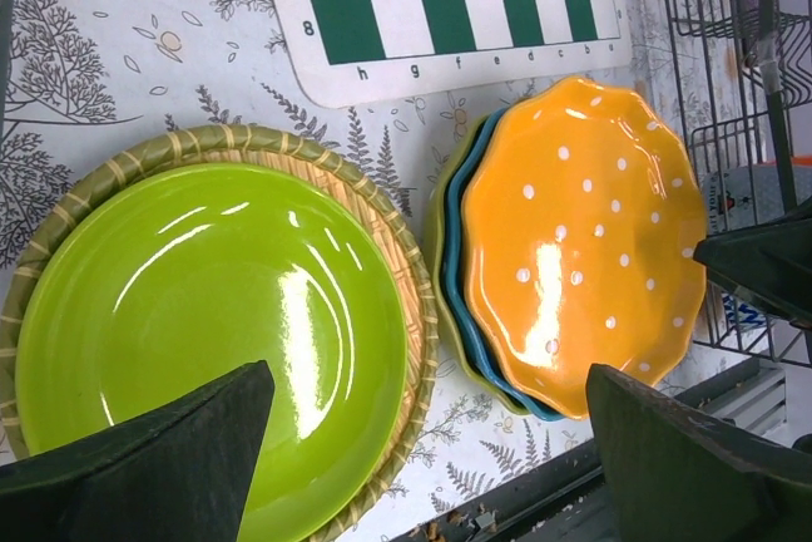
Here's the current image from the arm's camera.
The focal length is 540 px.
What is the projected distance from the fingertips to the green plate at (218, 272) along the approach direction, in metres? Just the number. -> 0.063
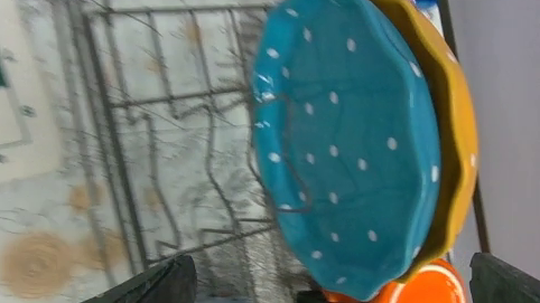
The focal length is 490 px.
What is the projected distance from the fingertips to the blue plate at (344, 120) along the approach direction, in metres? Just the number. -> 0.151
